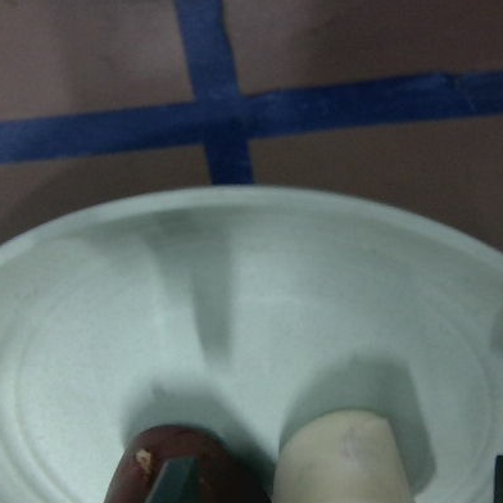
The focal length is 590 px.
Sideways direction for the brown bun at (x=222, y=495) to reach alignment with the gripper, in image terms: right.
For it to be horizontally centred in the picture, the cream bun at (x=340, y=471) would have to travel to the left.
